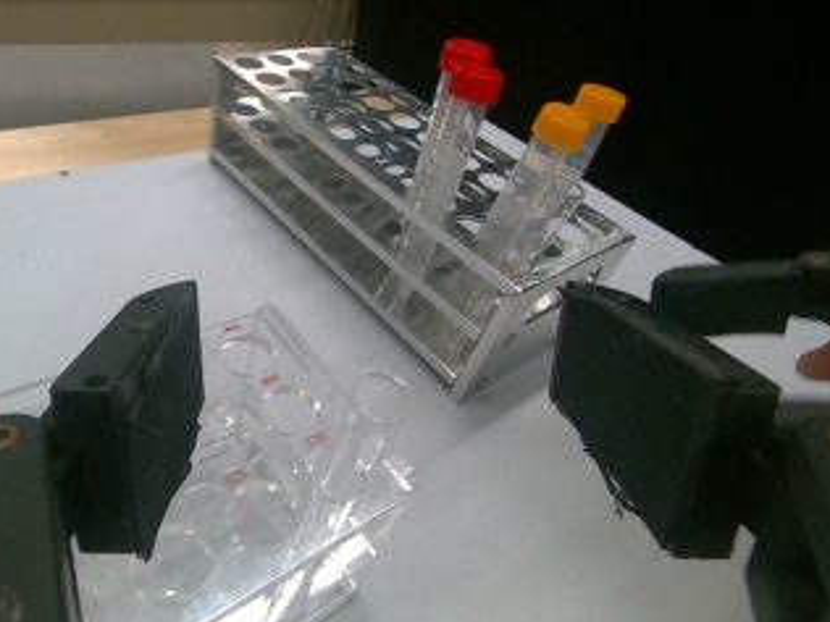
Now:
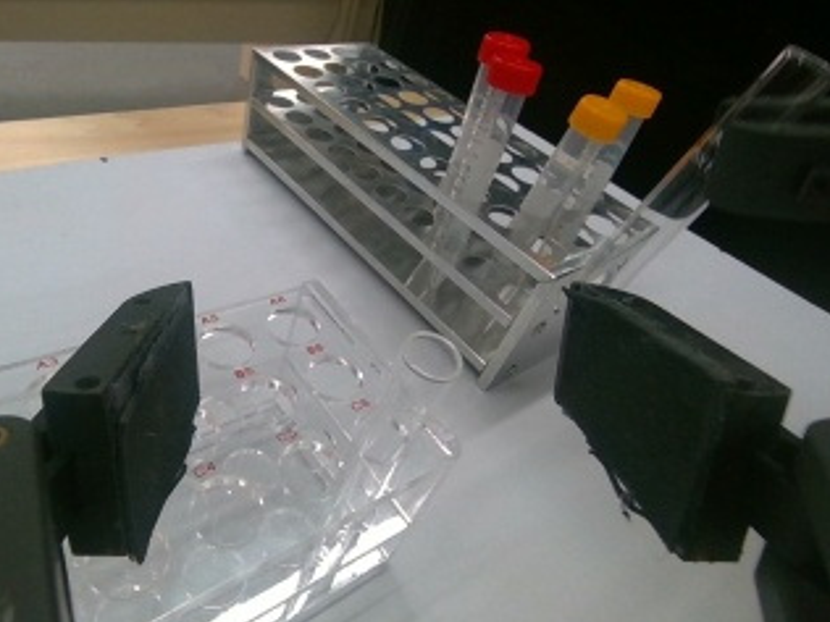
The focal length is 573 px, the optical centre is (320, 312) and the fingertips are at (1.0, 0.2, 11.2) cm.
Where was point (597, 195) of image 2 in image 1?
[564, 202]
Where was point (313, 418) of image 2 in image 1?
[268, 454]
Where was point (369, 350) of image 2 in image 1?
[325, 380]
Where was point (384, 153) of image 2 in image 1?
[348, 163]
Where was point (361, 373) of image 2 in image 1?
[317, 404]
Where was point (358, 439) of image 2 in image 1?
[315, 474]
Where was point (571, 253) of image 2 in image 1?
[538, 263]
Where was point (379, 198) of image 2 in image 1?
[346, 208]
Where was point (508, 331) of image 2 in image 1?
[477, 345]
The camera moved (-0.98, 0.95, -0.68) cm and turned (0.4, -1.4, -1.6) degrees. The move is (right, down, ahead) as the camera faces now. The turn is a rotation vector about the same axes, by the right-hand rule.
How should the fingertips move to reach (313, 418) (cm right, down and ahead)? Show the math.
Same point in image 1: (268, 454)
Lens distortion: small
Without the rotation = (268, 454) rotated by (-0.4, 1.4, 1.6) degrees = (278, 457)
Disparity in y = 457 − 418 = 39 px
Pixels from centre = 457 − 312 = 145 px
Depth = (focal length × move down − pixels from centre × move ahead) / disparity = (573 × 0.95 − 145 × (-0.68)) / 39 = (544.35 − (-98.6)) / 39 = 642.95 / 39 = 16.5 cm
Right of the camera = (x − centre x) × depth / focal length = (313 − 320) × 16.5 / 573 = -0.2 cm
Down from the camera = (y − centre y) × depth / focal length = (418 − 312) × 16.5 / 573 = 3.1 cm
Offset = (right, down, depth) − fingertips = (-0.2, 3.1, 16.5) − (1.0, 0.2, 11.2) = (-1.2, 2.9, 5.3) cm
Is that point where the fingertips would close? no
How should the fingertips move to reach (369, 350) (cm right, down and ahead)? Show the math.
Same point in image 1: (325, 380)
Lens distortion: small
Without the rotation = (325, 380) rotated by (-0.4, 1.4, 1.6) degrees = (337, 384)
Disparity in y = 384 − 350 = 34 px
Pixels from centre = 384 − 312 = 72 px
Depth = (focal length × move down − pixels from centre × move ahead) / disparity = (573 × 0.95 − 72 × (-0.68)) / 34 = (544.35 − (-48.96)) / 34 = 593.31 / 34 = 17.5 cm
Right of the camera = (x − centre x) × depth / focal length = (369 − 320) × 17.5 / 573 = 1.5 cm
Down from the camera = (y − centre y) × depth / focal length = (350 − 312) × 17.5 / 573 = 1.2 cm
Offset = (right, down, depth) − fingertips = (1.5, 1.2, 17.5) − (1.0, 0.2, 11.2) = (0.5, 1.0, 6.3) cm
Is that point where the fingertips would close? no
